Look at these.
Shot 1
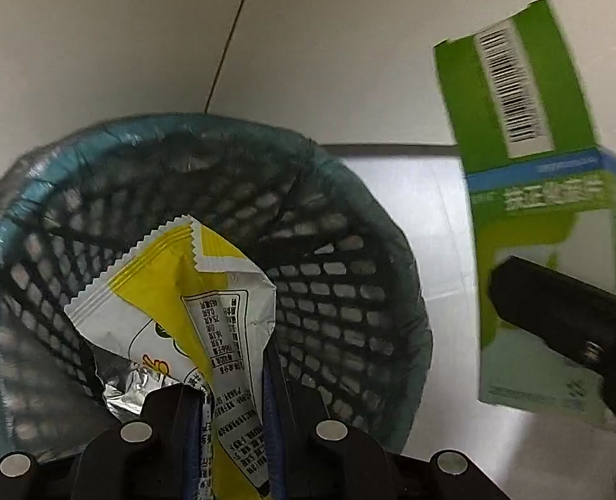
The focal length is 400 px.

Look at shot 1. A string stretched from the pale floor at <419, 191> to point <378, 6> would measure 44.1 cm.
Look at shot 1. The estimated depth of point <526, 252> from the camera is 10.3 cm.
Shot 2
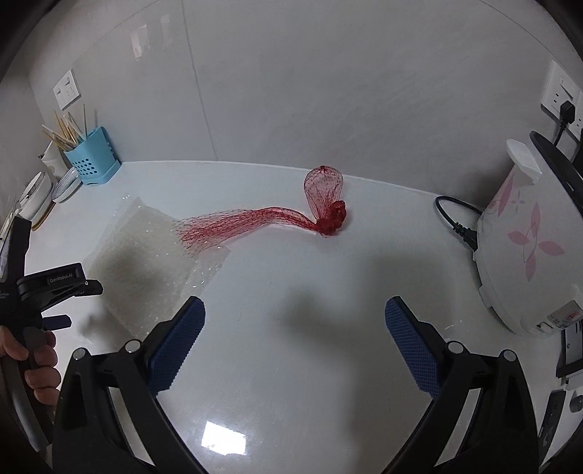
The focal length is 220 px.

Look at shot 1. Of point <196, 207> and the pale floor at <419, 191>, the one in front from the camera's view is point <196, 207>.
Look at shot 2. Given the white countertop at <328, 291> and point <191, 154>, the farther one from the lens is point <191, 154>.
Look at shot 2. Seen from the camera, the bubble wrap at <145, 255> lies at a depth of 27.7 cm.
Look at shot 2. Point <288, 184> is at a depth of 34.8 cm.
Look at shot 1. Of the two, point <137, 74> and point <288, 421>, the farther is point <137, 74>.
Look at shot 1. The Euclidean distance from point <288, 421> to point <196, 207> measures 25.5 cm.
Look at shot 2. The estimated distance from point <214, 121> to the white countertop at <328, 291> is 31.5 cm.
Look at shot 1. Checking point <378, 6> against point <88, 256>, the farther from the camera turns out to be point <88, 256>.
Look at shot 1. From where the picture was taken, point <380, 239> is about 25.1 cm away.
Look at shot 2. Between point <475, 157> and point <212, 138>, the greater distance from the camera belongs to point <212, 138>.
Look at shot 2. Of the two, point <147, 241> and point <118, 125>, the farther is point <118, 125>.
